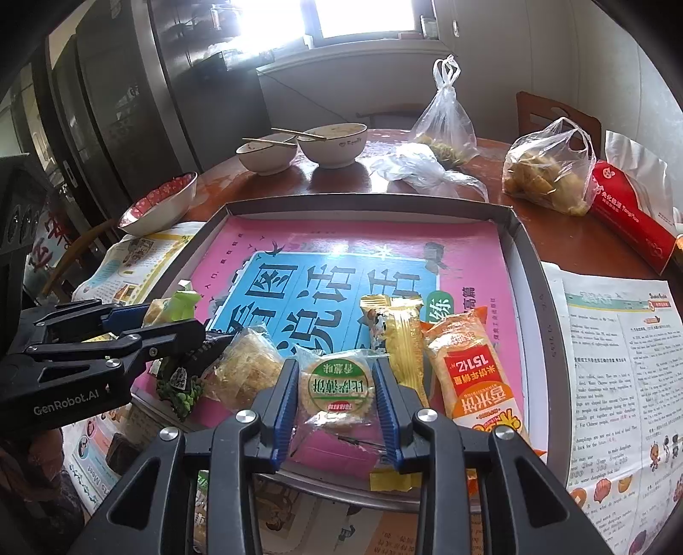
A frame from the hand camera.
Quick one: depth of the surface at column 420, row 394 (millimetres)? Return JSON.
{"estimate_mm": 113}
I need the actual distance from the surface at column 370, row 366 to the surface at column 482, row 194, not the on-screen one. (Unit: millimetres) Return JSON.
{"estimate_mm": 214}
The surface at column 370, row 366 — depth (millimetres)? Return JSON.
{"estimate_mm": 107}
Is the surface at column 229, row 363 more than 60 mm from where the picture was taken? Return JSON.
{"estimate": true}
